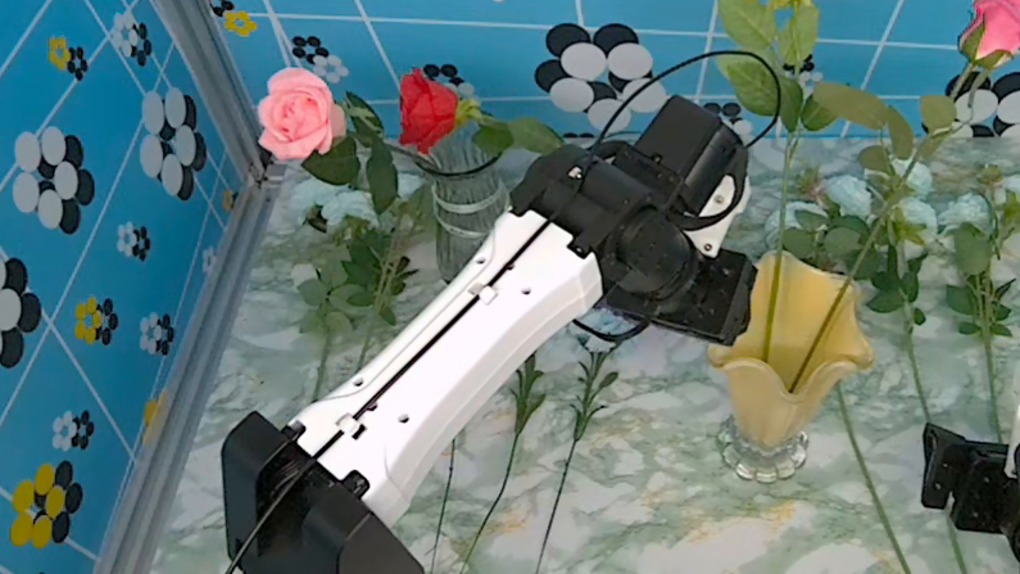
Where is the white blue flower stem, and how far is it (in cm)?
(843, 397), 100.1 cm
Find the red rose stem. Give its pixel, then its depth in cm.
(433, 113), 85.2 cm
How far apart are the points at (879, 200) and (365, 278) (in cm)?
60.3
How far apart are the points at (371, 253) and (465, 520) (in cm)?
33.2
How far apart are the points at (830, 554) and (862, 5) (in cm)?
60.7
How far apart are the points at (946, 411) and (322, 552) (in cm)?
72.5
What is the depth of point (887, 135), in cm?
77.7
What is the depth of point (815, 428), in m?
0.985
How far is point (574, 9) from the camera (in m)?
1.106
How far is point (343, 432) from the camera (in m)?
0.469
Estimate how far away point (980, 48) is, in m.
0.721
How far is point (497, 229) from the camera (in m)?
0.542
